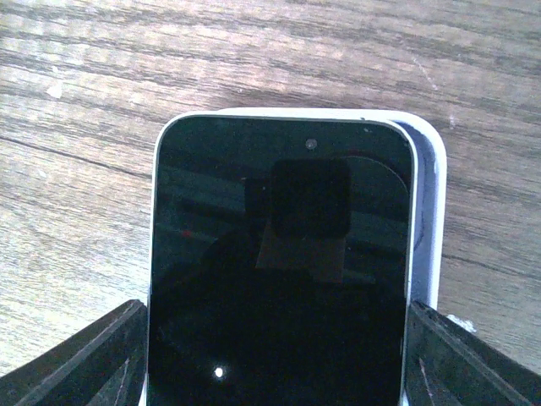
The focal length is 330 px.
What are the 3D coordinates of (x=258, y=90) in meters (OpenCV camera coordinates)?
(-0.003, -0.037, 0.108)

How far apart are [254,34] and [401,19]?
0.150ft

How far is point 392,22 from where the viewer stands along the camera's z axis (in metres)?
0.101

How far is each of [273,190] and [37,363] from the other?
0.204 feet

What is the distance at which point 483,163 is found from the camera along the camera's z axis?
9.9cm

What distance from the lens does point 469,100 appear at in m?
0.099

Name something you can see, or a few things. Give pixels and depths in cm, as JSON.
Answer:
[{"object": "lavender phone case", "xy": [428, 211], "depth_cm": 10.0}]

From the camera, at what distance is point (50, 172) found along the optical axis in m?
0.120

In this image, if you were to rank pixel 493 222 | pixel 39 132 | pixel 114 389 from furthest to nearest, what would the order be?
pixel 39 132, pixel 493 222, pixel 114 389

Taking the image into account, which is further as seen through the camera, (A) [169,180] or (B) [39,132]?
(B) [39,132]

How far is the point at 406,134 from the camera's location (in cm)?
8.5

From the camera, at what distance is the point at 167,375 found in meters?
0.089

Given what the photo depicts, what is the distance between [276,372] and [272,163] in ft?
0.184

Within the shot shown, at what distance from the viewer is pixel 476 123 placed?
0.324 feet

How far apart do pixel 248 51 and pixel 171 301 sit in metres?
0.081

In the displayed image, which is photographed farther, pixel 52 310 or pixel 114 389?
pixel 52 310

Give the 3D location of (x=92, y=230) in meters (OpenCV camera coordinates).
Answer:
(-0.064, 0.010, 0.119)

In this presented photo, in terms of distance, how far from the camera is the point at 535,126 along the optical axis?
0.096 m
